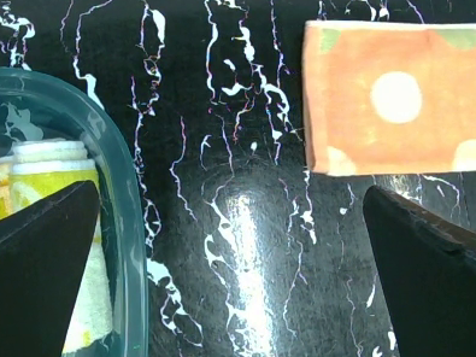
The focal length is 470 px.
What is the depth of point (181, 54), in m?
0.372
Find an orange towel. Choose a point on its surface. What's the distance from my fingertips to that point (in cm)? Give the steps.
Where the fingertips would meet: pixel (230, 197), depth: about 14.9 cm
Orange towel: pixel (405, 98), depth: about 39.6 cm
Forward = object depth - fingertip depth = 39.6 - 14.9 = 24.7 cm
Right of the fingertips: about 14.4 cm
Down from the fingertips: about -5.1 cm
Total distance = sqrt(forward^2 + right^2 + down^2) = sqrt(24.7^2 + 14.4^2 + (-5.1)^2) = 29.0 cm
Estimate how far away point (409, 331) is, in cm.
11.5
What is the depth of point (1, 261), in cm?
8.9
